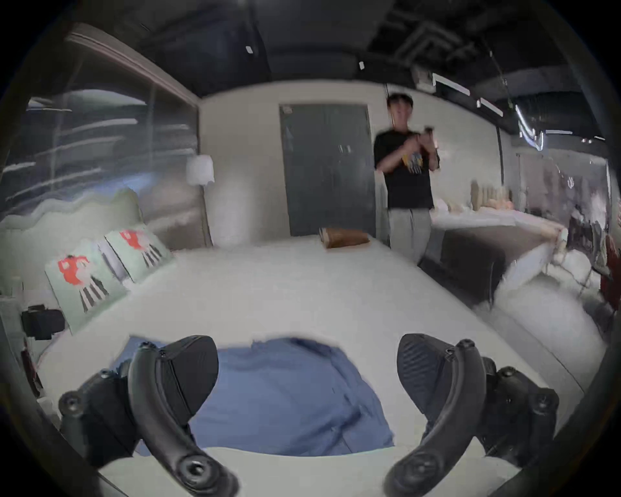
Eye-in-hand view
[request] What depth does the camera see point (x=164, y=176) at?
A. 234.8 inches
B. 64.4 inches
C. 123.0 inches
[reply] B
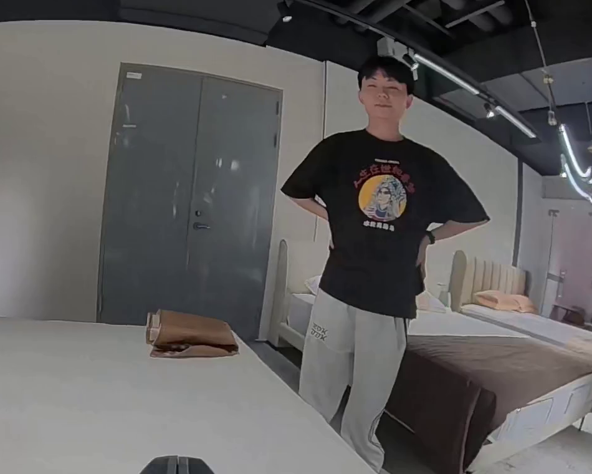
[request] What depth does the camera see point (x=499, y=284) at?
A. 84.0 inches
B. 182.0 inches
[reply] B
